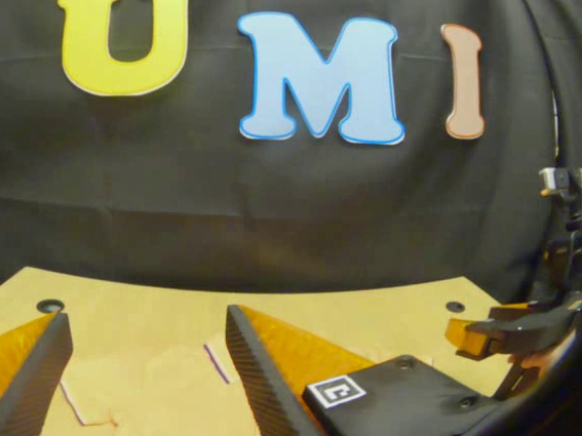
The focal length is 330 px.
Q: Compute the depth of point (227,214) in camera coordinates.
A: 29.0 in, roughly.
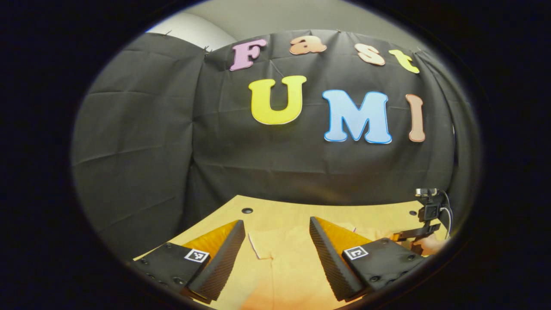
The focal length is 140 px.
Q: Compute the depth of point (168,138) in camera coordinates.
A: 30.2 in, roughly.
